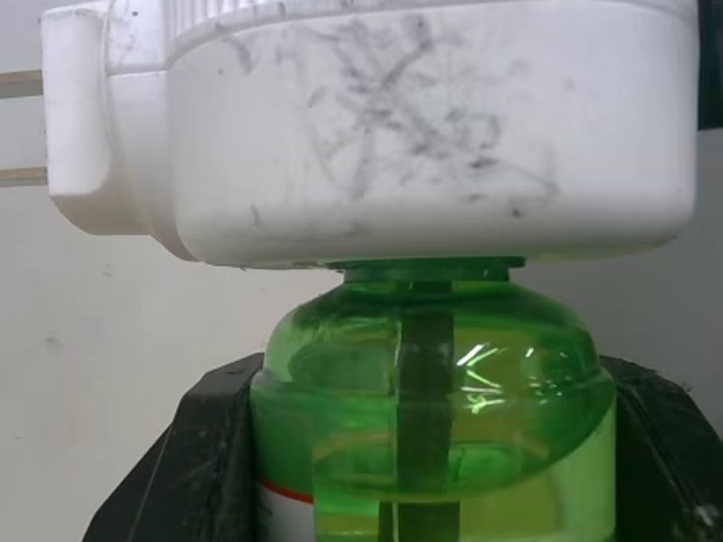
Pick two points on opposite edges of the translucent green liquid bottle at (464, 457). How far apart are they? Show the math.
Real span ~ 3.9 cm
Endpoints: (258, 457), (612, 457)
Span in the image = 612 - 258 = 354 px
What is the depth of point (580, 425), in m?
0.07
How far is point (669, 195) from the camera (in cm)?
5.8
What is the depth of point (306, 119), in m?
0.06
